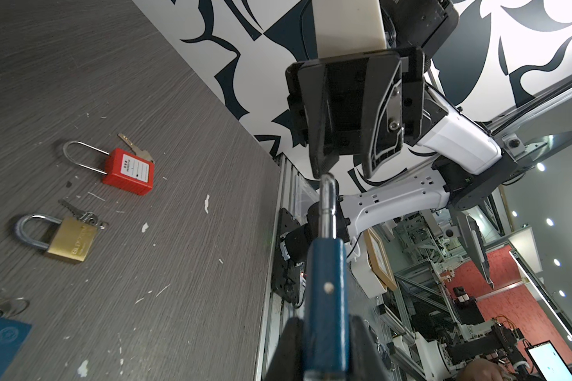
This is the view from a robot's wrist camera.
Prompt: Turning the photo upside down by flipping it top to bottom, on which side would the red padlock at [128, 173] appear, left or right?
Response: Left

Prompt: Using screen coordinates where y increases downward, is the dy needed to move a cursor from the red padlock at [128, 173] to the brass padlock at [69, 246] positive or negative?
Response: Positive

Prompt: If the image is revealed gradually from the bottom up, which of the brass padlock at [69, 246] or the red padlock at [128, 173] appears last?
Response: The red padlock

